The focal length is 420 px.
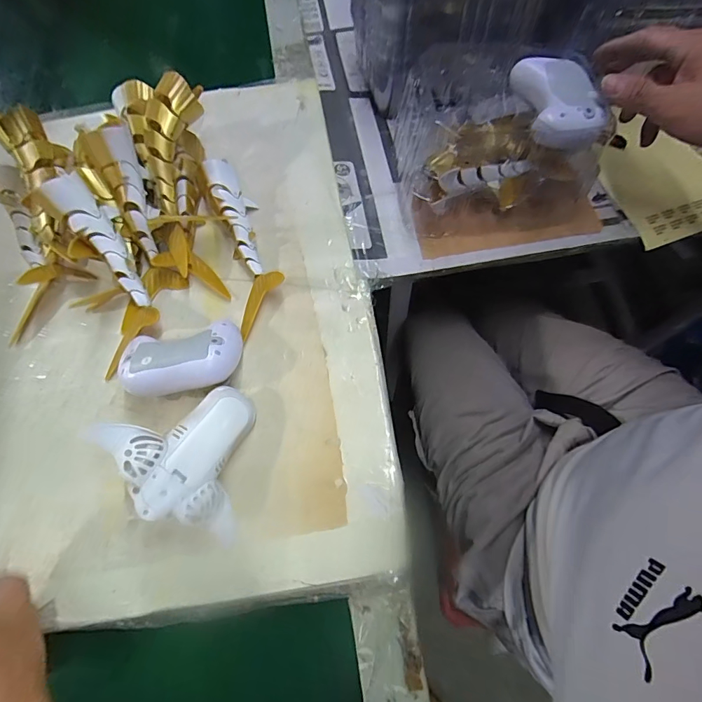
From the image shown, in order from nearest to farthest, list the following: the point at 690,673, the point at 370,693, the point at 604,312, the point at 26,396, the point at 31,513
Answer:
the point at 690,673, the point at 370,693, the point at 31,513, the point at 26,396, the point at 604,312

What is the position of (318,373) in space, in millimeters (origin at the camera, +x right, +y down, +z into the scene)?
(-32, 22, 417)

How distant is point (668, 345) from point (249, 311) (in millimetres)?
1065

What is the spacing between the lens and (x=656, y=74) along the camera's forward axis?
0.413 m

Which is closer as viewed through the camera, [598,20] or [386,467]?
[386,467]

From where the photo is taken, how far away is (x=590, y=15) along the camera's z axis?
450 millimetres

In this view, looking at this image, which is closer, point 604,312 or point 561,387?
point 561,387

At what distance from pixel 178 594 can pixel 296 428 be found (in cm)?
16.6

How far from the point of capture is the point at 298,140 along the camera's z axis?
53.6 centimetres

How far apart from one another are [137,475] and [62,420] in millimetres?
151

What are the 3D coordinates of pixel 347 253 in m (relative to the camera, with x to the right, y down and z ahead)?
(-0.004, -0.108, 0.464)

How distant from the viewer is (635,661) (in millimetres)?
192

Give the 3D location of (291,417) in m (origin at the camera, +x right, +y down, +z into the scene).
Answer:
(-0.057, 0.064, 0.400)

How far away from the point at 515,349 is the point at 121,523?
547mm

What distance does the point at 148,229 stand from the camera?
443mm

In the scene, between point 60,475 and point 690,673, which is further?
point 60,475

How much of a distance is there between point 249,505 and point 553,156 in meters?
0.446

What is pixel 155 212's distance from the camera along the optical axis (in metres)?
0.456

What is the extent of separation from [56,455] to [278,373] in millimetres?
219

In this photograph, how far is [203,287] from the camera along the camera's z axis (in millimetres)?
455

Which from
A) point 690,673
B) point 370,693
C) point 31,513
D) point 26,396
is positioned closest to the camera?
point 690,673

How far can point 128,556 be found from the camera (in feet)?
1.196

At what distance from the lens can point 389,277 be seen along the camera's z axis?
0.460 metres
